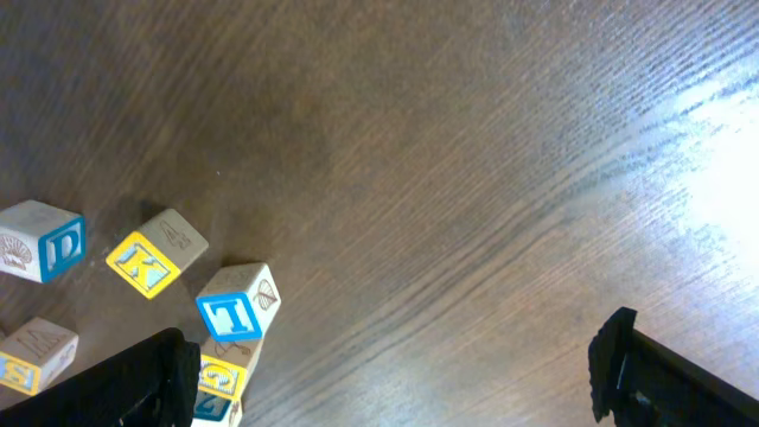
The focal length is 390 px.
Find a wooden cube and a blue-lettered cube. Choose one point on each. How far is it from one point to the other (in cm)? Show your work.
Wooden cube: pixel (157, 253), depth ~ 19.2 cm
Blue-lettered cube: pixel (238, 301), depth ~ 20.0 cm
Offset across the image ~ 4.7 cm
Depth offset = 20.0 - 19.2 = 0.8 cm
Distance = sqrt(offset across the image**2 + depth offset**2) = sqrt(4.7**2 + 0.8**2) = 4.8 cm
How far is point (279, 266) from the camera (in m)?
0.23
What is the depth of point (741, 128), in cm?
17.3
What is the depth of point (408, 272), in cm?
21.9
